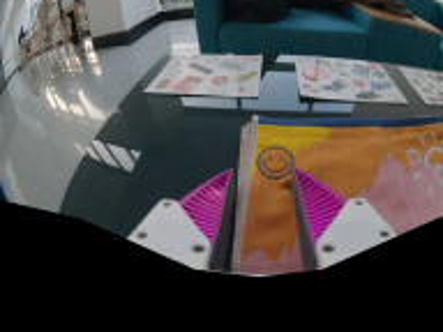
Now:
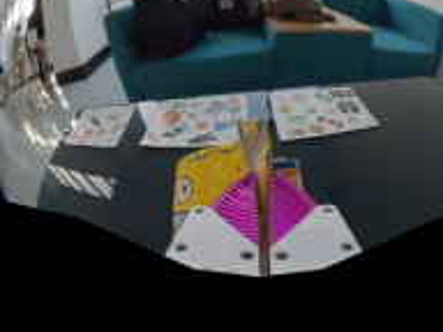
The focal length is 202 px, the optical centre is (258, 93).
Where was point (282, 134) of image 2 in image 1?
[425, 100]
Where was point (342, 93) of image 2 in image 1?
[442, 77]
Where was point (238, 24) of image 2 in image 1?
[321, 5]
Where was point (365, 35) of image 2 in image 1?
[437, 36]
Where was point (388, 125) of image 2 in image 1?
out of view
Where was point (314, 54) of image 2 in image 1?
[400, 44]
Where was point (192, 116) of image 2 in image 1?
[343, 74]
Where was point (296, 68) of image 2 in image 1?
[384, 54]
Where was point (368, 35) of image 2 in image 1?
[438, 37]
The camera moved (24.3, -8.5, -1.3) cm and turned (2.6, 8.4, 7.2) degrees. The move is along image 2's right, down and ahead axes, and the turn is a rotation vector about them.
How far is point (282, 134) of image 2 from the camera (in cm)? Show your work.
Same point in image 1: (425, 100)
Lens distortion: too large to triangulate
Depth by eye ≈ 35.7 cm
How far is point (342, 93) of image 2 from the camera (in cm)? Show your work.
Same point in image 1: (442, 77)
Lens distortion: too large to triangulate
Depth by eye ≈ 46.1 cm
